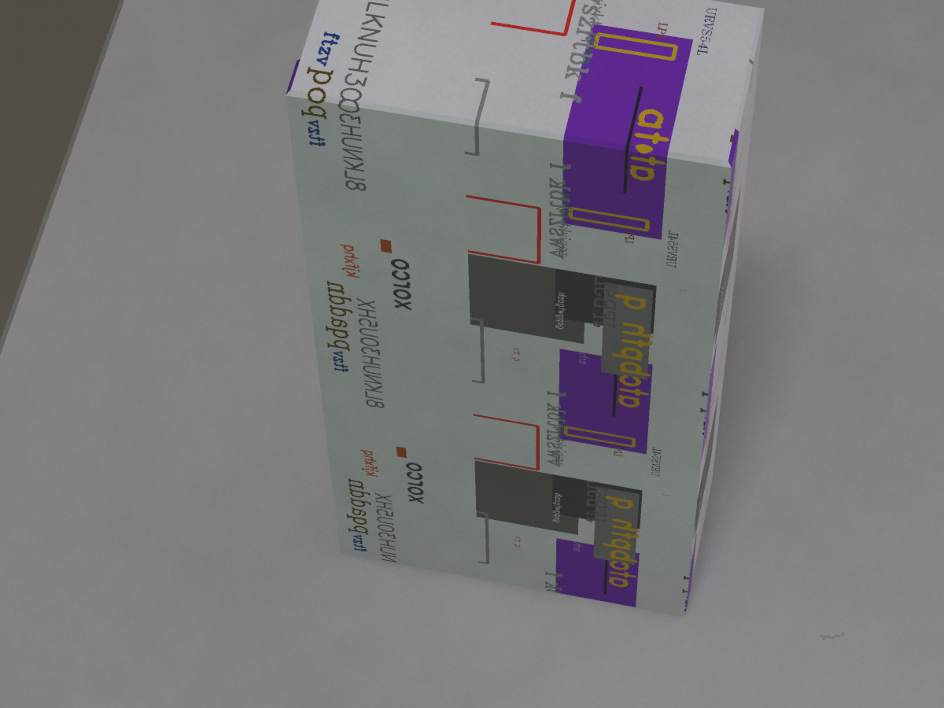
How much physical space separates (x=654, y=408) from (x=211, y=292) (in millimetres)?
166

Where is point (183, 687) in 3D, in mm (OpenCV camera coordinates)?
(-67, 77, 638)

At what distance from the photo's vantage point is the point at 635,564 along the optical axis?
62.9cm

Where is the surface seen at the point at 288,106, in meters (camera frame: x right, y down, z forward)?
(-0.034, -0.046, 0.511)

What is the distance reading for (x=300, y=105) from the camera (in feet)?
1.674

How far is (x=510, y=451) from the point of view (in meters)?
0.599

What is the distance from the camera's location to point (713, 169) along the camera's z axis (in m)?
0.499

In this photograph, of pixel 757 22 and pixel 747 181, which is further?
pixel 747 181

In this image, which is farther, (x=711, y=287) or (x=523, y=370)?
(x=523, y=370)

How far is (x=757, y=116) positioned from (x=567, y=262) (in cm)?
20.4

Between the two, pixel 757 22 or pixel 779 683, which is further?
pixel 779 683

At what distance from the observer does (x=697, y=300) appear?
0.535 m

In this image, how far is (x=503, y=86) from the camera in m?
0.508

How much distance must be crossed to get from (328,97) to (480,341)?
7.8cm

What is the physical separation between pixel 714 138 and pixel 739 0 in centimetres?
25.4

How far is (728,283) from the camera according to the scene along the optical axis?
56.9 cm

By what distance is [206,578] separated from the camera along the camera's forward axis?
65.3 cm
